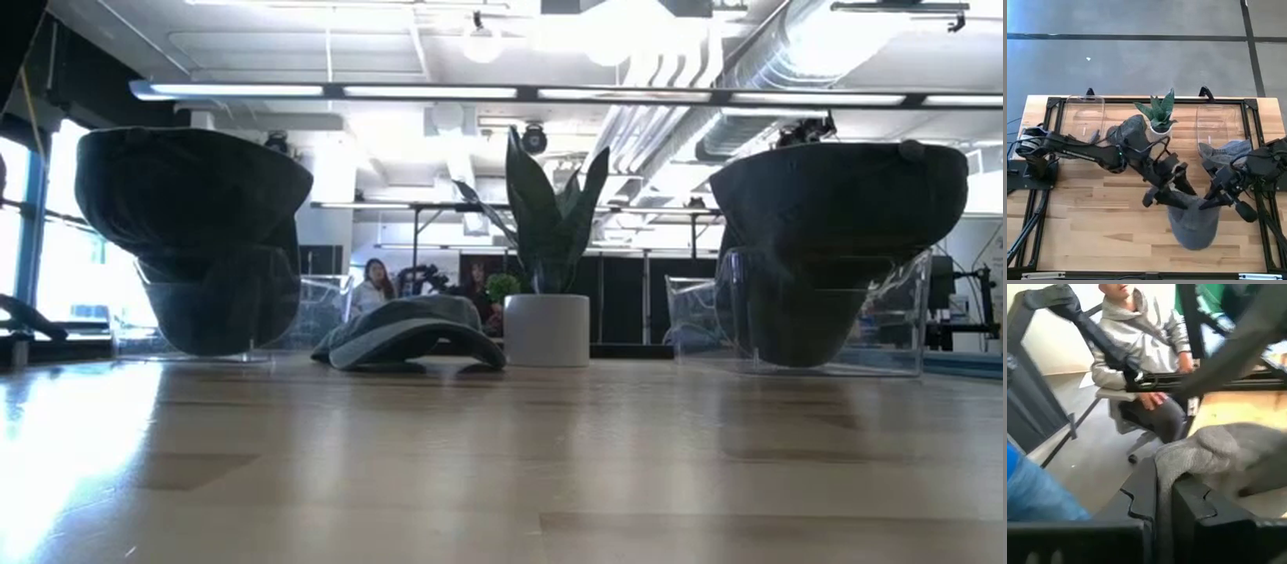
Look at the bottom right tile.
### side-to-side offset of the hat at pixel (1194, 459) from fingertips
1.2 cm right

